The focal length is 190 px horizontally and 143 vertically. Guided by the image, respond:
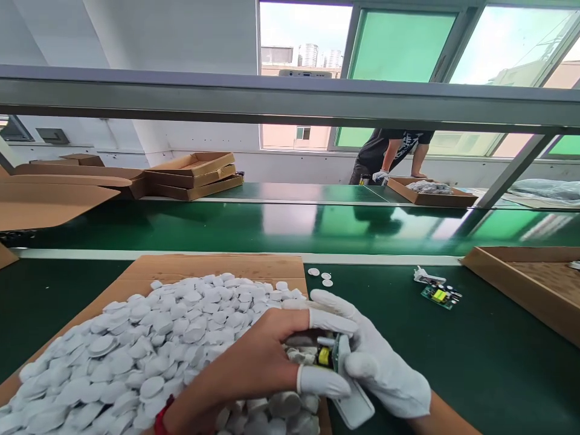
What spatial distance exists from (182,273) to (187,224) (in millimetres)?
574

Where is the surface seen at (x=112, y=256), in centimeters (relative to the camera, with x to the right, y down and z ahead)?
(-41.7, 12.1, 43.7)

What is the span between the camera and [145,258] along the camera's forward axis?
43.9 cm

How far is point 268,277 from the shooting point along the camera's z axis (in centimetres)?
40.7

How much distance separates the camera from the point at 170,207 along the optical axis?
879 mm

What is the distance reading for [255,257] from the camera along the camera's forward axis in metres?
0.456

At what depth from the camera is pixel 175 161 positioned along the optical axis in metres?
1.002

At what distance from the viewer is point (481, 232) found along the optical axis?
379.8 centimetres

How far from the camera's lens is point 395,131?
1355 millimetres

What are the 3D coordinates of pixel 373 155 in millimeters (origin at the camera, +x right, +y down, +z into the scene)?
(723, -718, 1648)

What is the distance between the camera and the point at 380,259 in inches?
18.73

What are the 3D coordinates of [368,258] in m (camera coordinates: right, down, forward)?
(0.194, 0.134, 0.476)

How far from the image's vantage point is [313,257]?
1.528 ft
